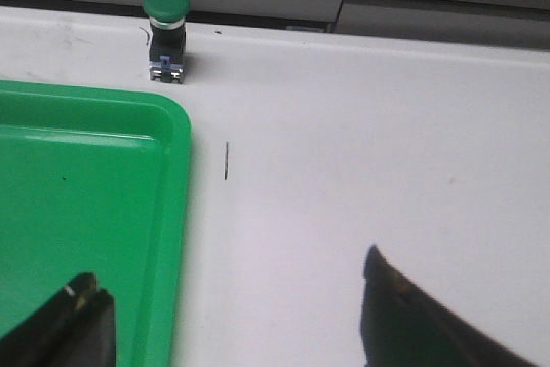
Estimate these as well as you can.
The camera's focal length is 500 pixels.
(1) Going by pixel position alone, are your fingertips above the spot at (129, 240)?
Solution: no
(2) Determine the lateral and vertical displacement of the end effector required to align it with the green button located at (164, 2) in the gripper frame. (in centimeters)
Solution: left 5 centimeters, then up 5 centimeters
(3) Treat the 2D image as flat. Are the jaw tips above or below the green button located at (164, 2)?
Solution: below
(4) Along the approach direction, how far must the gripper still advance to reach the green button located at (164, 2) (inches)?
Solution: 13 inches
